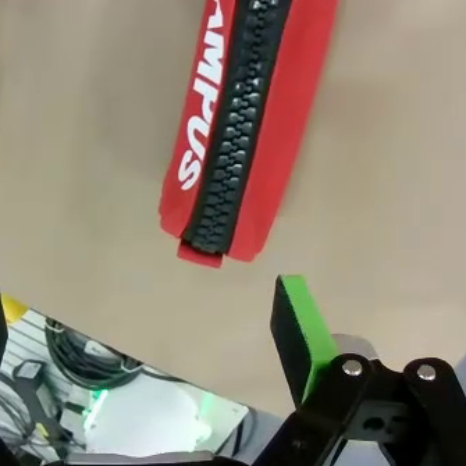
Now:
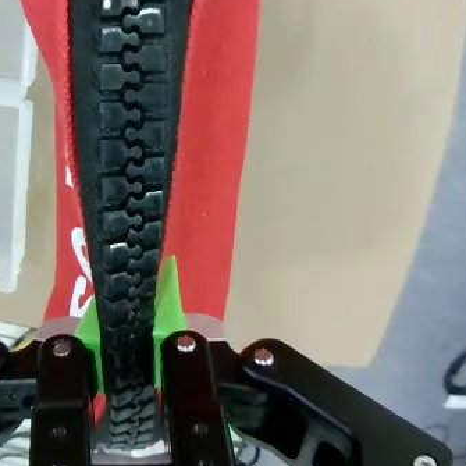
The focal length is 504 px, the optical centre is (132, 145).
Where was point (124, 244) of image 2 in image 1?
moved
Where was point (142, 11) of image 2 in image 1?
moved
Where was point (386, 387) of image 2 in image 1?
hidden
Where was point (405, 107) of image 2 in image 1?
out of view
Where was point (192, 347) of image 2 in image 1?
on the gripper
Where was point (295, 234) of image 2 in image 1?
[321, 266]
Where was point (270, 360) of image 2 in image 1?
on the gripper
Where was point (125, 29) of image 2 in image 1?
moved
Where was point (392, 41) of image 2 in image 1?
out of view
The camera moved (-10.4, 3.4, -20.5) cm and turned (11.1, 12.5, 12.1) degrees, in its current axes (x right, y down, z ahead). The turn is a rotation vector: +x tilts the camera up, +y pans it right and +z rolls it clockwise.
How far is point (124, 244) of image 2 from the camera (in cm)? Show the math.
Same point in image 1: it moved, so can't triangulate
Depth by eye ≈ 9.9 cm
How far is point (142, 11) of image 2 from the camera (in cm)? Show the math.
Same point in image 1: it moved, so can't triangulate
Depth by eye ≈ 9.0 cm
